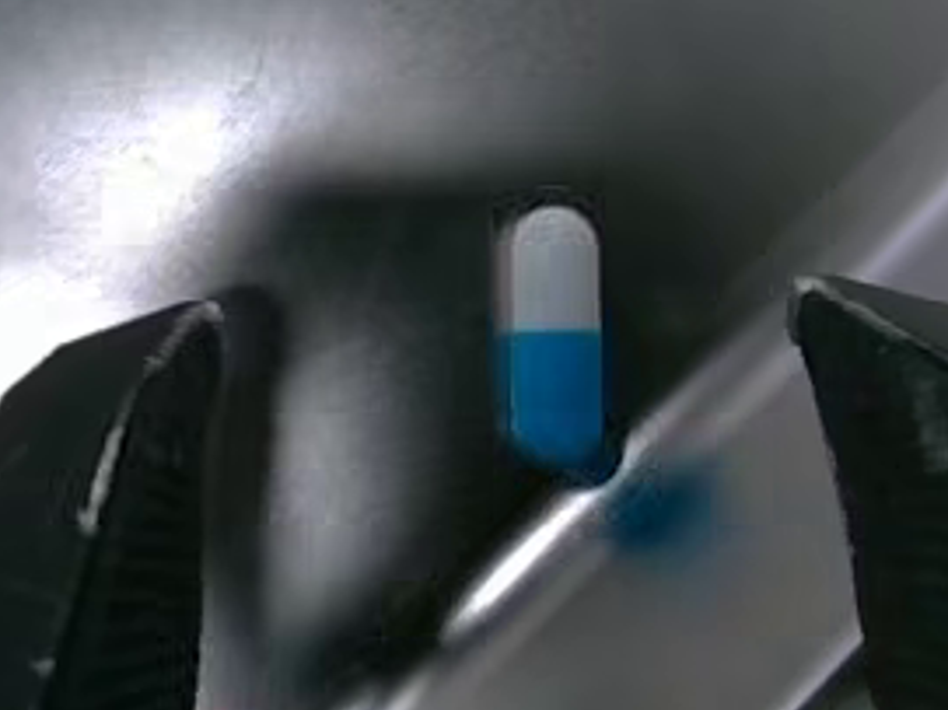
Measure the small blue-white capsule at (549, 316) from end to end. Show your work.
Physical size ~ 2.1 cm
Edges: (543, 207), (558, 469)
Size in pixels = sqrt((558 - 543)**2 + (469 - 207)**2) = 262 px
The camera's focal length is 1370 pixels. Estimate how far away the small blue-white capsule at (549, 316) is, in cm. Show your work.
Distance = focal length * physical size / size in pixels = 1370 * 2.1 / 262 = 11.0 cm
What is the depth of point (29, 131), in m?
0.113
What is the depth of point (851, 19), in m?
0.118
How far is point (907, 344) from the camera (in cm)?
9.0
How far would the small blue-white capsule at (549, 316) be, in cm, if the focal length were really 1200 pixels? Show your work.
Distance = focal length * physical size / size in pixels = 1200 * 2.1 / 262 = 9.6 cm
